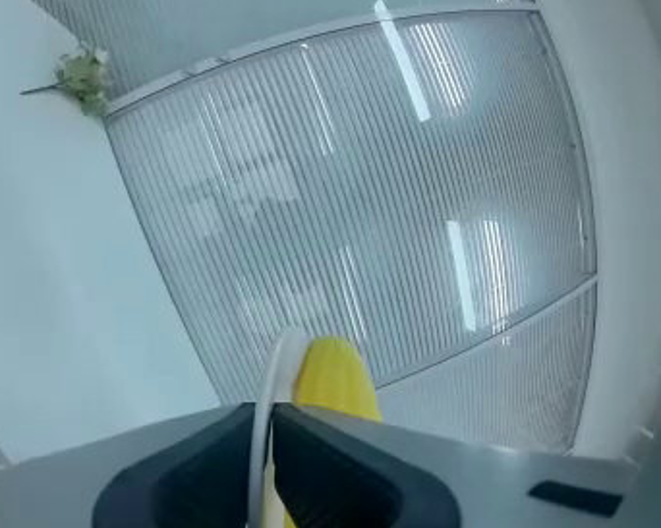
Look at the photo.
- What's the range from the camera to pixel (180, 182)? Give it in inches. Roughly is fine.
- around 29 in
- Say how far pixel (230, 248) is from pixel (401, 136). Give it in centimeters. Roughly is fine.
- around 60 cm
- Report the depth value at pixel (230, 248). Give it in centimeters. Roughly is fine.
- around 79 cm
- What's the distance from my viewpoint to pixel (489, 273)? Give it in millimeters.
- around 1007 mm
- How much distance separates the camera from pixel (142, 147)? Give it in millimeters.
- around 681 mm
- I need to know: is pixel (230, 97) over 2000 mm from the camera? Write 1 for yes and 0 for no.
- 0
